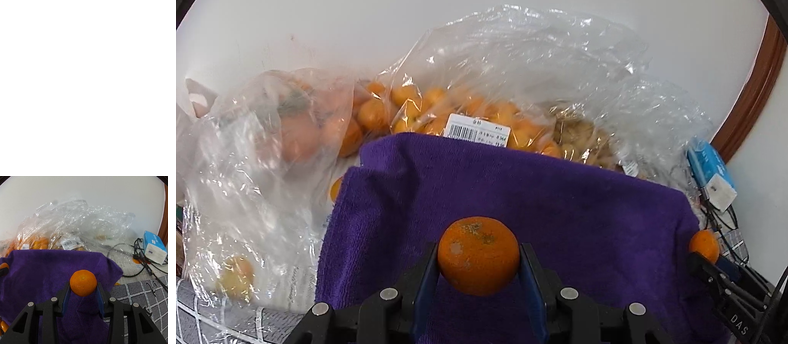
Measured from the camera, the checked cloth at (146, 292) is 5.1 inches away.
Point (50, 284) lies at roughly 6.2 inches from the camera.
From where the picture was taken, point (107, 268) is about 6.1 inches away.
